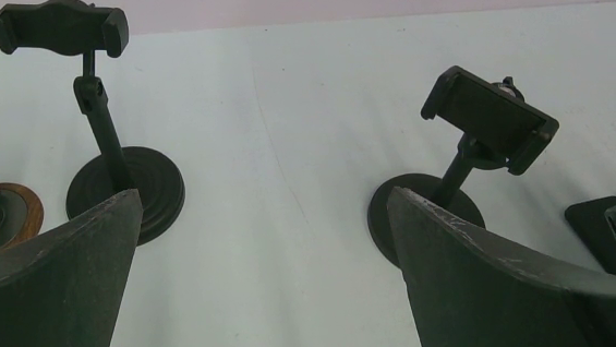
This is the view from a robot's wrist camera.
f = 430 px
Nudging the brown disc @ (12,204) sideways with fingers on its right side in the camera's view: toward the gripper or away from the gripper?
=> Away from the gripper
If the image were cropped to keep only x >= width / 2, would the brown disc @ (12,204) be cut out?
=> Yes
